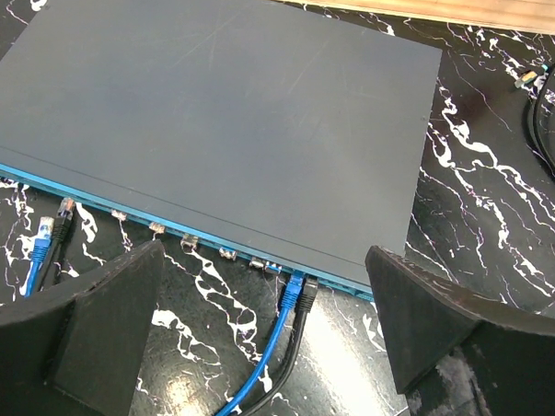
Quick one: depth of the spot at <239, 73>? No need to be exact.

37 cm

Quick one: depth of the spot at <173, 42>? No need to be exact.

38 cm

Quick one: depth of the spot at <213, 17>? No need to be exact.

40 cm

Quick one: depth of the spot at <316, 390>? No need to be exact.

32 cm

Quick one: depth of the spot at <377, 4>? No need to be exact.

46 cm

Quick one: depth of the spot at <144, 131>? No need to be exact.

34 cm

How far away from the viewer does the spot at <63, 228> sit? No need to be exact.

34 cm

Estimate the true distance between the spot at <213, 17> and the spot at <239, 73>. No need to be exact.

8 cm

